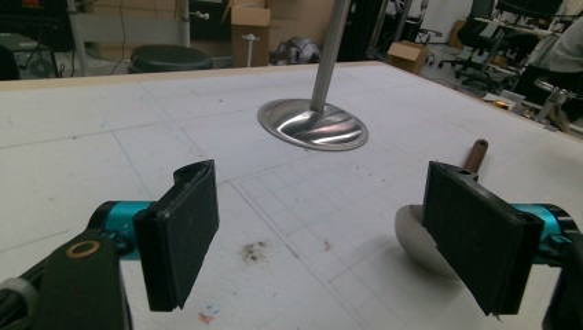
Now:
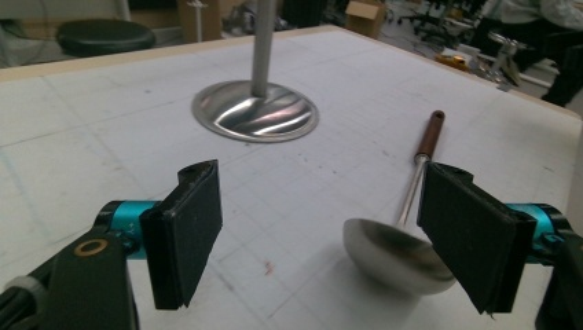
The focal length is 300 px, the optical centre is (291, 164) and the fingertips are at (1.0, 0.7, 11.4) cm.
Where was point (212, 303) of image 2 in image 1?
[281, 264]
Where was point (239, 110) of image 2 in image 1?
[299, 121]
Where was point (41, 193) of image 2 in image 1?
[145, 166]
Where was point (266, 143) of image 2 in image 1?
[322, 151]
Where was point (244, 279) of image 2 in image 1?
[307, 251]
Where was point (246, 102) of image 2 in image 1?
[305, 114]
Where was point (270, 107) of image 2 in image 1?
[326, 121]
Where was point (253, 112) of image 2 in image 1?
[311, 123]
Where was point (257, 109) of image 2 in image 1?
[315, 121]
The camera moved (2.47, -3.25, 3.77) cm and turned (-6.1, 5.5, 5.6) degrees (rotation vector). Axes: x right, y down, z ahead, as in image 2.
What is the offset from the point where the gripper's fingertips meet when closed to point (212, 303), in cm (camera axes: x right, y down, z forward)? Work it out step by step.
Match in image 1: (281, 264)
Lens distortion: small
Without the rotation = (281, 264) rotated by (6.1, -5.5, -5.6) degrees = (261, 232)
Parallax in y = 232 − 303 = -71 px
Pixels from centre = 232 − 164 = 68 px
Depth = (focal length × move down − pixels from centre × move ahead) ÷ parallax = (300 × (-3.25) − 68 × 3.77) ÷ (-71) = (-975 − 256.36) ÷ (-71) = -1231.36 ÷ (-71) = 17.3 cm
Right of the camera = (x − centre x) × depth ÷ focal length = (212 − 291) × 17.3 ÷ 300 = -4.6 cm
Down from the camera = (y − centre y) × depth ÷ focal length = (303 − 164) × 17.3 ÷ 300 = 8.0 cm
Offset = (right, down, depth) − fingertips = (-4.6, 8.0, 17.3) − (1.0, 0.7, 11.4) = (-5.6, 7.3, 5.9) cm
Between the fingers? no
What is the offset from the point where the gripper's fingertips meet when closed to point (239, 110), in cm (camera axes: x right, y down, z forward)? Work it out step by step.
Match in image 1: (299, 121)
Lens distortion: small
Without the rotation = (299, 121) rotated by (6.1, -5.5, -5.6) degrees = (264, 88)
Parallax in x = 264 − 239 = 25 px
Pixels from centre = 264 − 291 = -27 px
Depth = (focal length × move right − pixels from centre × move ahead) ÷ parallax = (300 × 2.47 − (-27) × 3.77) ÷ 25 = (741 − (-101.79)) ÷ 25 = 842.79 ÷ 25 = 33.7 cm
Right of the camera = (x − centre x) × depth ÷ focal length = (239 − 291) × 33.7 ÷ 300 = -5.8 cm
Down from the camera = (y − centre y) × depth ÷ focal length = (110 − 164) × 33.7 ÷ 300 = -6.1 cm
Offset = (right, down, depth) − fingertips = (-5.8, -6.1, 33.7) − (1.0, 0.7, 11.4) = (-6.8, -6.8, 22.3) cm
Between the fingers? no
